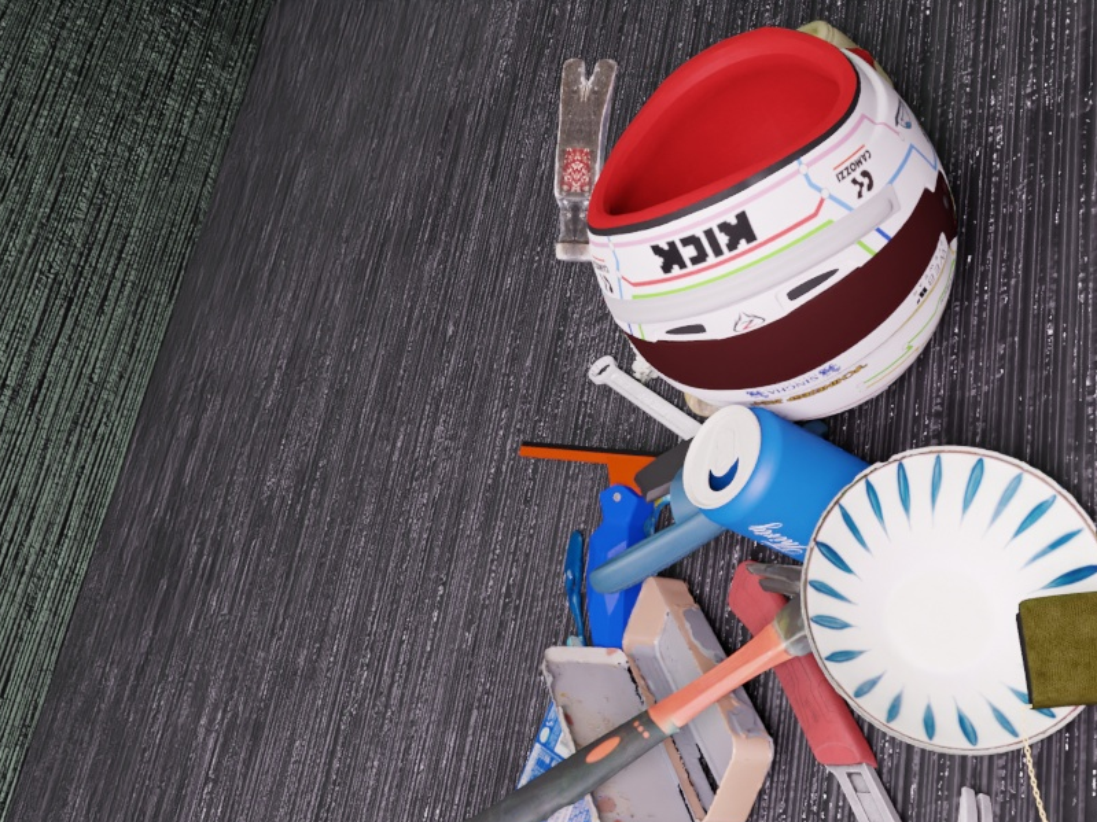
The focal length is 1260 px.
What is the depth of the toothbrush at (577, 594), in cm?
111.1
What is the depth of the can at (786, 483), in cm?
82.4
